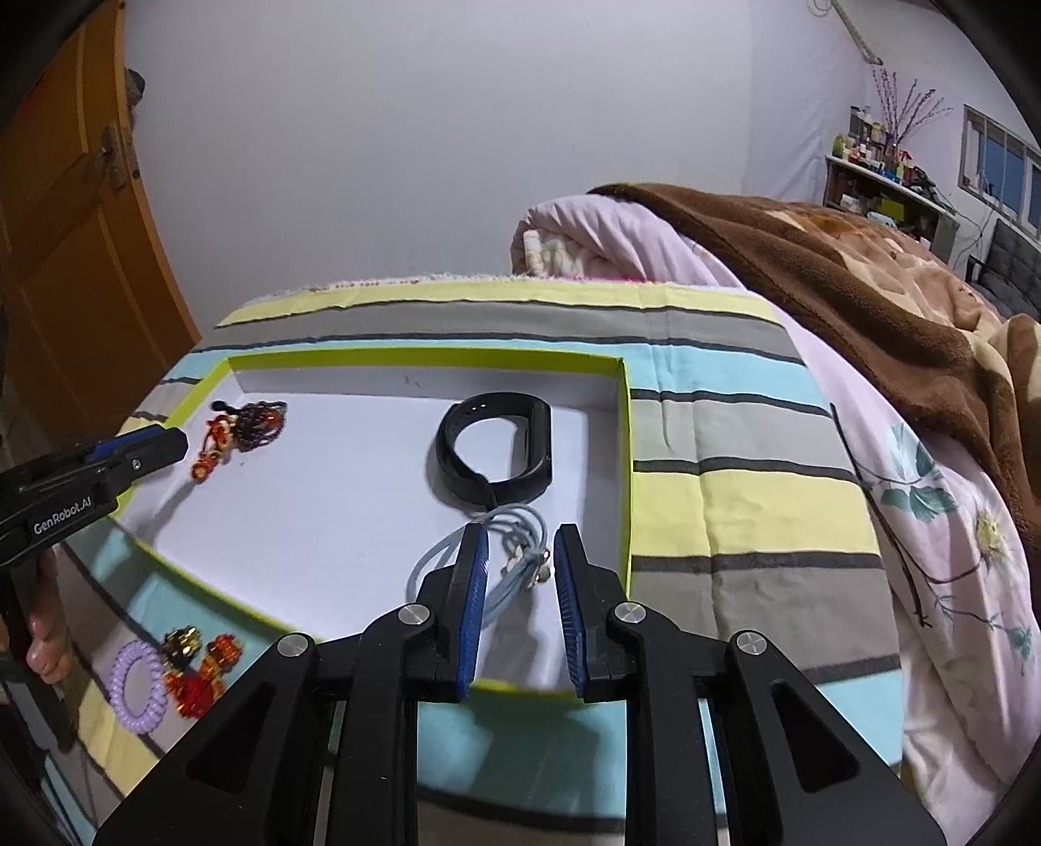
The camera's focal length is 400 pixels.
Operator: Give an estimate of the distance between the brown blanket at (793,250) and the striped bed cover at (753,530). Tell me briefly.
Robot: The distance is about 0.457 m.
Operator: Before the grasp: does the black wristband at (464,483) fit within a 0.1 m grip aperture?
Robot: Yes.
